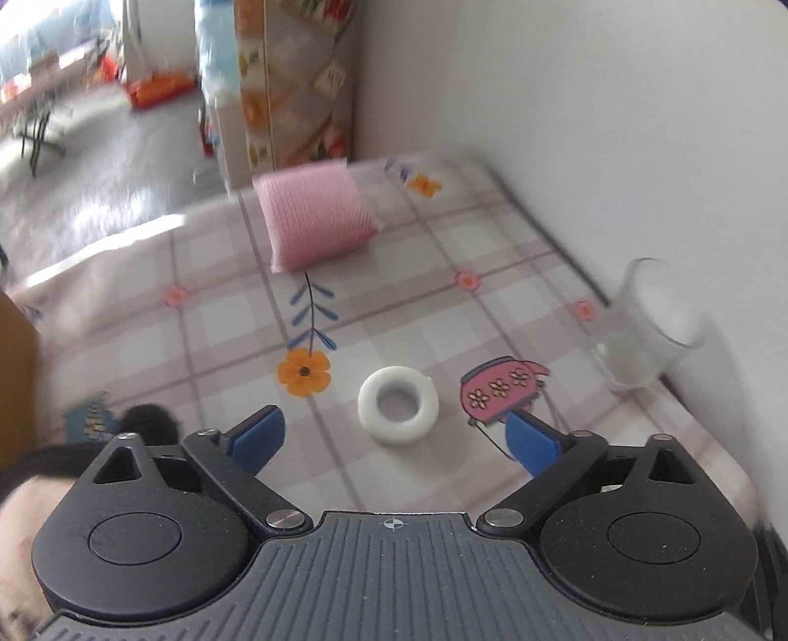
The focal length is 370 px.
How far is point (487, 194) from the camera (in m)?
0.352
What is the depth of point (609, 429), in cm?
22.4
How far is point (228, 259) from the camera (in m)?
0.275
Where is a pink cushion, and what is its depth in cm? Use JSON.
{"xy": [318, 224], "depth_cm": 26.3}
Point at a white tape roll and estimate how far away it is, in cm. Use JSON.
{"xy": [397, 412], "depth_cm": 22.3}
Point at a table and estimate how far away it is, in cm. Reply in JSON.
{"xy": [433, 306], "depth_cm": 27.2}
